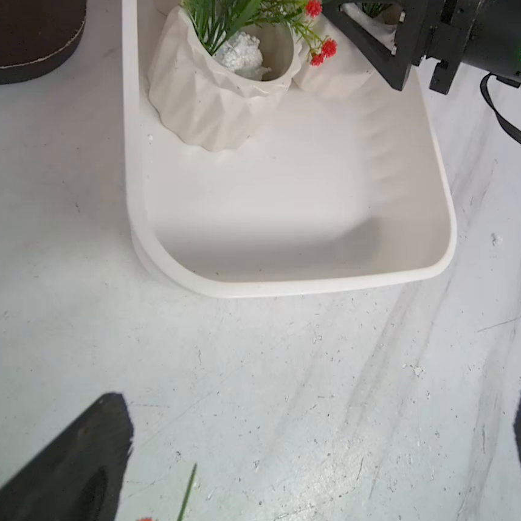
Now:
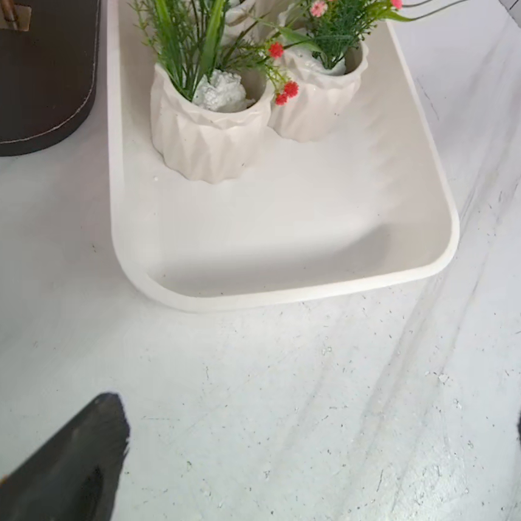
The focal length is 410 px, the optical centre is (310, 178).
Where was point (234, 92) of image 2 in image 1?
[251, 56]
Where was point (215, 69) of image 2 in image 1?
[243, 25]
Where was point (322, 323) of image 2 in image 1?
[314, 311]
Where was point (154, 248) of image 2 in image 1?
[148, 216]
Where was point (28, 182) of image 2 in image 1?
[0, 119]
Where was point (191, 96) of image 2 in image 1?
[212, 54]
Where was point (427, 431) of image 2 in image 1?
[401, 421]
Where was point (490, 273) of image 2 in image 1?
[460, 273]
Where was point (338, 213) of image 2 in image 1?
[334, 199]
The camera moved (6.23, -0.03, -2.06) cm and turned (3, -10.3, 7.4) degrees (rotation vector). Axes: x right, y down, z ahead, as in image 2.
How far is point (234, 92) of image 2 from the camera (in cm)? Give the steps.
Same point in image 1: (251, 56)
Lens distortion: small, but non-square pixels can throw off triangulation
Depth by eye ≈ 30.3 cm
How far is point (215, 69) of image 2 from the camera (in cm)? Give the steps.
Same point in image 1: (243, 25)
Lens distortion: small, but non-square pixels can throw off triangulation
Depth by eye ≈ 30.2 cm
